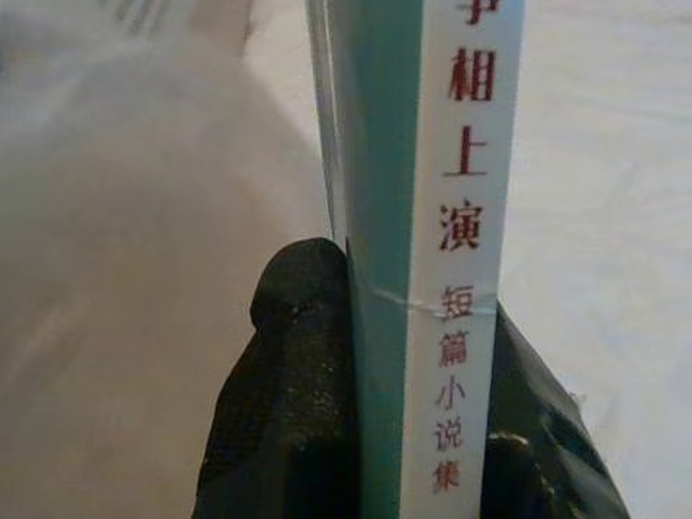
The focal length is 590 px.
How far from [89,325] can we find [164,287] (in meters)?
0.026

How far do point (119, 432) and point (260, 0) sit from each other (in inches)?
29.91

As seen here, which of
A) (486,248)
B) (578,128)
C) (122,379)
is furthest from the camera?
(578,128)

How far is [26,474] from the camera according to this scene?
0.125m

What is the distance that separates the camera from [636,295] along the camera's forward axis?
1.119 feet

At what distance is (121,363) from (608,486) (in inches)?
4.78

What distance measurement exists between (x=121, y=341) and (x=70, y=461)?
33mm

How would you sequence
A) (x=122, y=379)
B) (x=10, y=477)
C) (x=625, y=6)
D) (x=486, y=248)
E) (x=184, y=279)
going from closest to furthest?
(x=486, y=248), (x=10, y=477), (x=122, y=379), (x=184, y=279), (x=625, y=6)

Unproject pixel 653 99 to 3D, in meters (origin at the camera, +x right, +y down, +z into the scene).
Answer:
(0.246, -0.128, 0.469)

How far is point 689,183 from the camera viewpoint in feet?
1.303

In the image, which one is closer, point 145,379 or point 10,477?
point 10,477

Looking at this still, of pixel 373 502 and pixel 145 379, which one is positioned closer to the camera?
pixel 373 502

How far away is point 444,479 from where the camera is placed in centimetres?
5.9

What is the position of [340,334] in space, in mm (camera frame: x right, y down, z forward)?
(-1, 9, 68)

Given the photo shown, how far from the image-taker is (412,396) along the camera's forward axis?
5.6cm

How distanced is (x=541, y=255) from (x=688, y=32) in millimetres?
316

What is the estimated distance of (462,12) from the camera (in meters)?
0.053

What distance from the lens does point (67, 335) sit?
0.480 ft

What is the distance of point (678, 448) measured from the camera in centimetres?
27.7

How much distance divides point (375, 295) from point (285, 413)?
0.050ft

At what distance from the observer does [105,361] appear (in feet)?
0.484

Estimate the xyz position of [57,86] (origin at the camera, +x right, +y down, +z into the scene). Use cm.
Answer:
(-11.5, -6.9, 22.6)

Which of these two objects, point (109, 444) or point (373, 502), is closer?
point (373, 502)
